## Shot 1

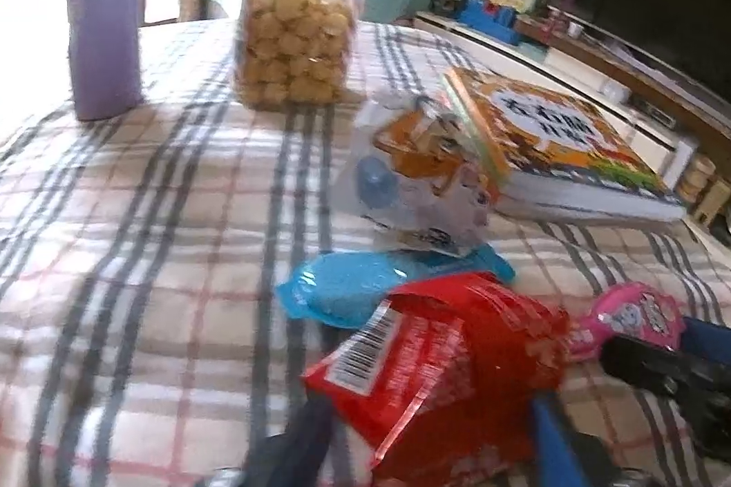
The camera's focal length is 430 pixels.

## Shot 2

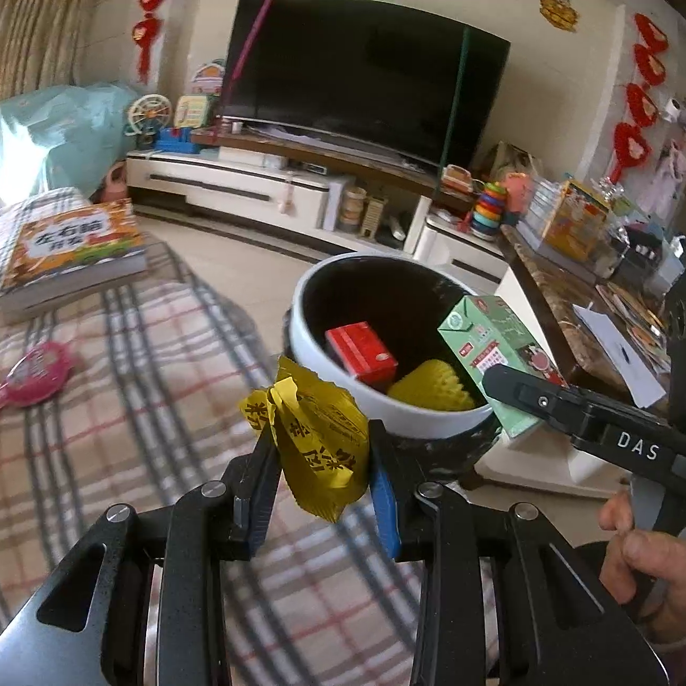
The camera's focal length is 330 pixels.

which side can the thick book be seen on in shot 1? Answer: right
